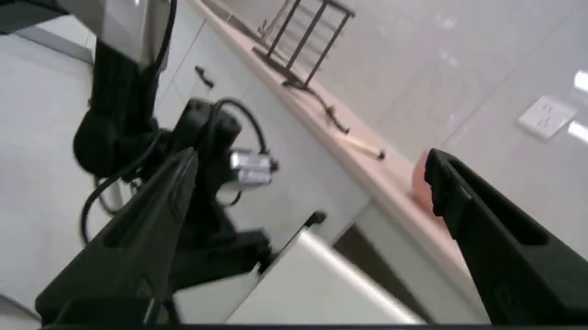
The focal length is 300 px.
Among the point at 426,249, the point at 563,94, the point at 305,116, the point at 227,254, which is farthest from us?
the point at 563,94

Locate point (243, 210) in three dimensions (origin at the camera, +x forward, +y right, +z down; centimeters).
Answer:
(64.1, -10.3, 9.4)

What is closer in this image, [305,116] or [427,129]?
[305,116]

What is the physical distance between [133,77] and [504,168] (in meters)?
0.924

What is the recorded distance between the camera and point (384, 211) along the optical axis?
406 millimetres

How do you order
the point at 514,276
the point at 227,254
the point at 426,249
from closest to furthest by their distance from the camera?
the point at 514,276, the point at 227,254, the point at 426,249

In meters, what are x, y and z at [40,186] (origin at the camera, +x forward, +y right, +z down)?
(0.959, -0.810, 0.063)

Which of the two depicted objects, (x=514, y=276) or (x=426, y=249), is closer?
(x=514, y=276)

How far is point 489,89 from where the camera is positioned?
2.890 feet

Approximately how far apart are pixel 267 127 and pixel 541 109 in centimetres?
74.5

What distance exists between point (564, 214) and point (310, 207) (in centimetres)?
66.8

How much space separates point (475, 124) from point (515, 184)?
210 millimetres

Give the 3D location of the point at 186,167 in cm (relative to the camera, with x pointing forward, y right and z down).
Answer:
(10.9, -3.8, 0.0)

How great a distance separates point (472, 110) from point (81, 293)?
1.051m

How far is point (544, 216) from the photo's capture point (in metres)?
0.745

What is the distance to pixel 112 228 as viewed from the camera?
7.8 centimetres

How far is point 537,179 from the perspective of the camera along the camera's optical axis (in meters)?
0.770

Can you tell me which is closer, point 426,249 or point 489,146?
point 426,249

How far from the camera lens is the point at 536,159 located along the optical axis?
2.559 ft

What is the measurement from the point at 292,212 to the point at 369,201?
0.517 feet

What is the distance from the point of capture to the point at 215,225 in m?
0.245

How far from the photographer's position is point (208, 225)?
0.804 feet

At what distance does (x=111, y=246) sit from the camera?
0.075 metres
